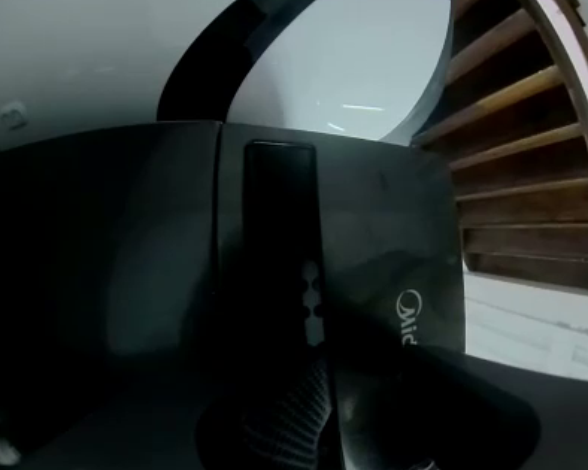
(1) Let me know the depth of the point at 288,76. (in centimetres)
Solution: 29.0
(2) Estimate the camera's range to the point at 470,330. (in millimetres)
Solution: 1866
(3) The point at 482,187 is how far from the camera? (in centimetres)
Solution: 120.3
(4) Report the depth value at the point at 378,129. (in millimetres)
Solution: 396
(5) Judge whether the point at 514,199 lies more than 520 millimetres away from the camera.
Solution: yes
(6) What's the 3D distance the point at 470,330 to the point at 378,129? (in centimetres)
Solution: 261.9
